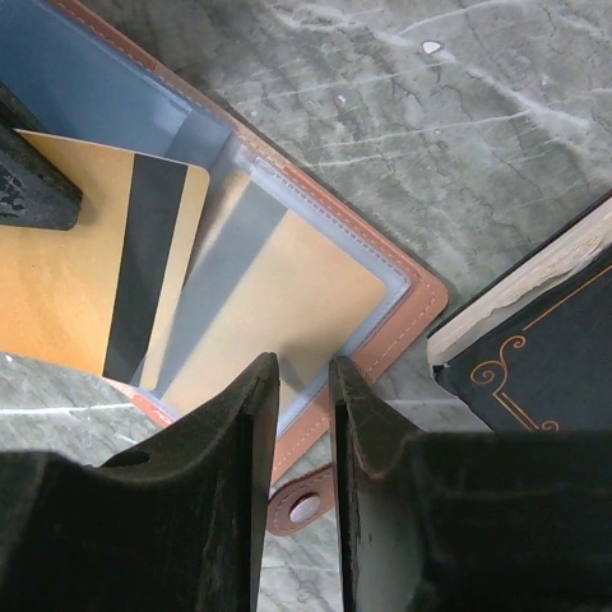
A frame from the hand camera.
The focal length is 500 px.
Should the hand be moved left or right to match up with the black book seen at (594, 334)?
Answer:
My answer: right.
